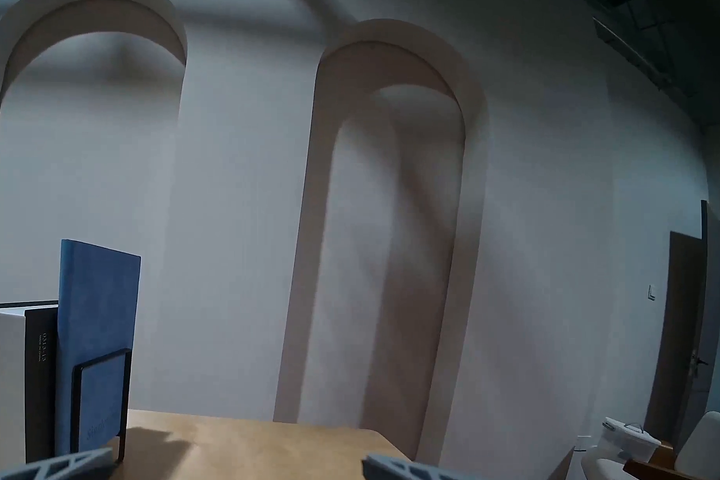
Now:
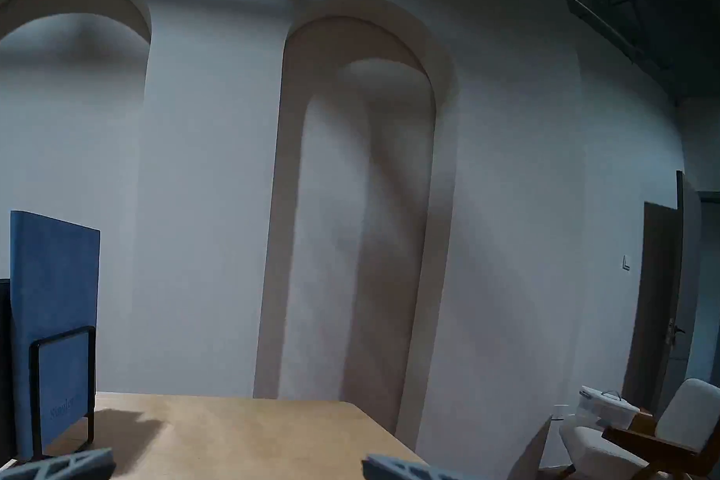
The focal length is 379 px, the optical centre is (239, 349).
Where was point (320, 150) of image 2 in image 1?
[349, 174]
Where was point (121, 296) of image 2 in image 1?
[148, 311]
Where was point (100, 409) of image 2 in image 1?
[130, 427]
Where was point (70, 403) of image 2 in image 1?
[105, 423]
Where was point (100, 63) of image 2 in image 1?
[136, 83]
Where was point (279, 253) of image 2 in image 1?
[304, 274]
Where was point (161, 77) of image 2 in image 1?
[195, 99]
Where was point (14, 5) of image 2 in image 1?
[52, 20]
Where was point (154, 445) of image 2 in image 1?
[183, 467]
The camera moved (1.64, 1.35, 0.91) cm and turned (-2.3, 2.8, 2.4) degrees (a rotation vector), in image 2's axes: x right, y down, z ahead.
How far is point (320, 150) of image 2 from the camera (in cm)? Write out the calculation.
Same point in image 1: (349, 174)
Lens distortion: too large to triangulate
Depth ≈ 157.8 cm
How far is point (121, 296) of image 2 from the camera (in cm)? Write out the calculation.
Same point in image 1: (148, 311)
Lens distortion: small
Corrected for the turn = (148, 311) rotated by (2.3, -2.8, -2.4) degrees = (126, 299)
Disparity in x = 126 - 121 = 5 px, too small to triangulate
Depth ≈ 155.9 cm
